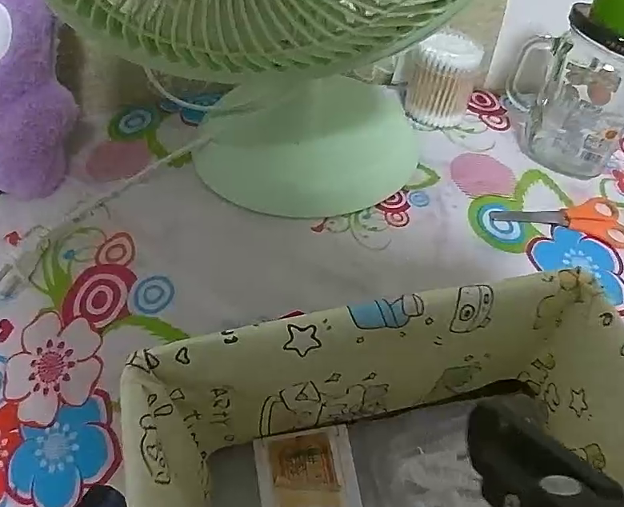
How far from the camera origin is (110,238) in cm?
32.4

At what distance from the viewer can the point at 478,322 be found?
183 millimetres

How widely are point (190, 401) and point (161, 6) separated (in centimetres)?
16.5

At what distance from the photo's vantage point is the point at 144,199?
348 millimetres

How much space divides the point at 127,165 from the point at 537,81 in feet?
1.179

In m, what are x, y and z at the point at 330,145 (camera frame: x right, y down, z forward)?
(0.013, -0.080, 0.354)

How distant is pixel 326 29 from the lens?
0.659ft

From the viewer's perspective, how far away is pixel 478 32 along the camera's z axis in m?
0.425

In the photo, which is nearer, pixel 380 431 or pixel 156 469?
pixel 156 469

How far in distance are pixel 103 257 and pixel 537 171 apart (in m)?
0.346

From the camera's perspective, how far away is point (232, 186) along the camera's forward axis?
1.133 feet

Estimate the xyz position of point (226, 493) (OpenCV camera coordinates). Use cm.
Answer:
(-4.0, 11.0, 20.6)

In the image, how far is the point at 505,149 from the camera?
399 mm

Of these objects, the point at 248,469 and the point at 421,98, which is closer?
the point at 248,469

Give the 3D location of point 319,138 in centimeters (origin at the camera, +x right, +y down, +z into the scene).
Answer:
(0.5, -8.5, 35.7)

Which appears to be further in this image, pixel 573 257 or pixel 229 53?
pixel 573 257

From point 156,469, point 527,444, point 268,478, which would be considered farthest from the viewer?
point 268,478

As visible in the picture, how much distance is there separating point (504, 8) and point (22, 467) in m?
0.526

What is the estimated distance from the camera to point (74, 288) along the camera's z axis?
298 millimetres

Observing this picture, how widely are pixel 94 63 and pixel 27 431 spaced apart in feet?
1.029

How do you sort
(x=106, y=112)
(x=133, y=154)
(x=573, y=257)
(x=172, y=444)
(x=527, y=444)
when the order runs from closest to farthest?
(x=527, y=444)
(x=172, y=444)
(x=573, y=257)
(x=133, y=154)
(x=106, y=112)

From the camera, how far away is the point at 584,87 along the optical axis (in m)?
0.321

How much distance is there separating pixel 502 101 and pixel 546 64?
102 millimetres
